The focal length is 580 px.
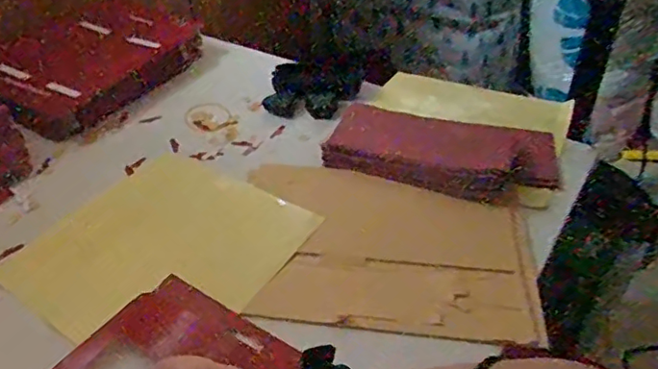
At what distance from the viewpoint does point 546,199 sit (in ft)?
1.88

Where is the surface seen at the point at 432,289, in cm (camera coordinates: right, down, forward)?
(8.4, 8.6, 47.7)

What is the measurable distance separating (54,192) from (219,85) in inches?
9.42

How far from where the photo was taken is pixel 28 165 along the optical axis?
596 millimetres

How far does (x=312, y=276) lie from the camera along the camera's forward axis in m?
0.49

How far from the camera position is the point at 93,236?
21.01 inches

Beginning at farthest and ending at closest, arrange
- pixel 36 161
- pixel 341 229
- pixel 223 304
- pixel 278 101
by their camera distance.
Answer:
pixel 278 101
pixel 36 161
pixel 341 229
pixel 223 304

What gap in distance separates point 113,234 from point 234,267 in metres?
0.13

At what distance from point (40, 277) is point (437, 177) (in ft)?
1.26

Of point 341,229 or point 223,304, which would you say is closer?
point 223,304

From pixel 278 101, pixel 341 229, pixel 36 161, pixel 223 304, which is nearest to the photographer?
pixel 223 304

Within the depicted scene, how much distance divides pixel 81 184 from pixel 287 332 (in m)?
0.29

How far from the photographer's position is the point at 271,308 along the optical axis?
46.5 centimetres

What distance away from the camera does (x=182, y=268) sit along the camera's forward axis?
1.632ft

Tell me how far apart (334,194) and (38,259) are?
28.3 cm

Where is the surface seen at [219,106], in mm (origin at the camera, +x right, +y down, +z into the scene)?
(-133, -95, 692)

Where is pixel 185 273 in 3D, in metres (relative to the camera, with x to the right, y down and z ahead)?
(-0.125, 0.077, 0.493)

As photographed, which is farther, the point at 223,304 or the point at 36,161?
the point at 36,161

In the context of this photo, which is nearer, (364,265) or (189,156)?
(364,265)

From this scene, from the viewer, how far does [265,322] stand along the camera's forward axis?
0.46 meters

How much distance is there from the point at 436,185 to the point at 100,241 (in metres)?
0.33

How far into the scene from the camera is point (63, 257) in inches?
20.12

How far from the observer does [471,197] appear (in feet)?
1.90
